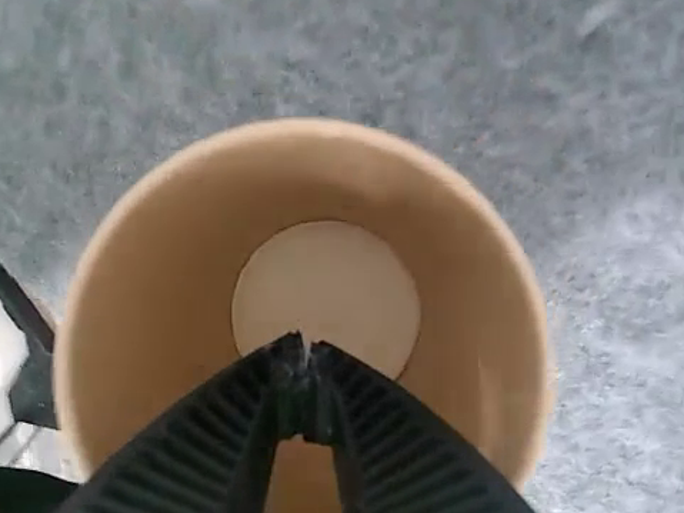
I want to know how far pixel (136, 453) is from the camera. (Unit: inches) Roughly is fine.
4 inches.

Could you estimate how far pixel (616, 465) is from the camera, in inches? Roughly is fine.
Estimated at 8 inches.

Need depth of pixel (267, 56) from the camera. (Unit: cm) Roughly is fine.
Pixel (267, 56) sits about 16 centimeters away.

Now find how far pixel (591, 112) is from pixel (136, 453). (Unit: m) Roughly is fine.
They're about 0.12 meters apart.

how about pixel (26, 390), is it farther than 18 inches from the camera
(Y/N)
N

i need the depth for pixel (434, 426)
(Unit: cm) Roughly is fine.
That's 10 centimeters.

